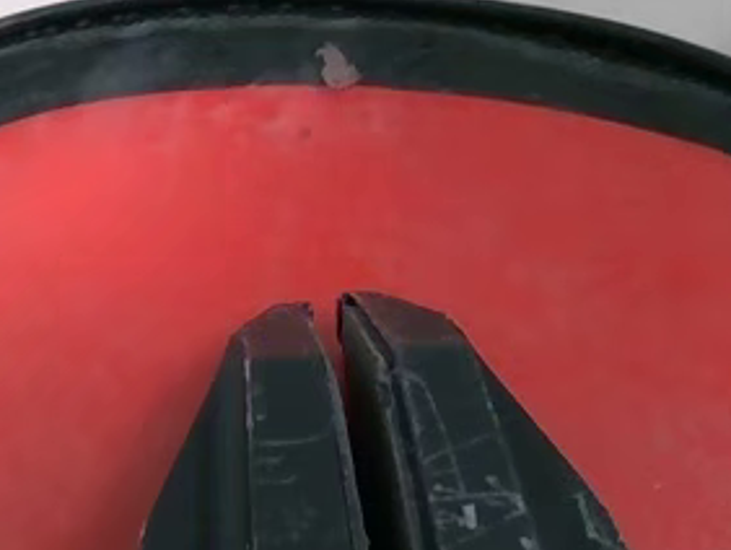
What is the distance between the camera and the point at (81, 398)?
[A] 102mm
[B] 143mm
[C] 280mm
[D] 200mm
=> [A]
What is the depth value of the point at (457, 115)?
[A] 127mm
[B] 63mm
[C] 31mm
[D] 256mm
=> [A]
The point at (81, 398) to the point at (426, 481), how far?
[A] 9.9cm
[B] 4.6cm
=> [B]
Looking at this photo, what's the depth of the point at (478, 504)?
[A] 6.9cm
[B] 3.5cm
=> [A]
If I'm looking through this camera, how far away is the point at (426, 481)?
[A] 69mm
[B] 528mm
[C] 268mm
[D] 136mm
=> [A]
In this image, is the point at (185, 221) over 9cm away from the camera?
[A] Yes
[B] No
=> [A]
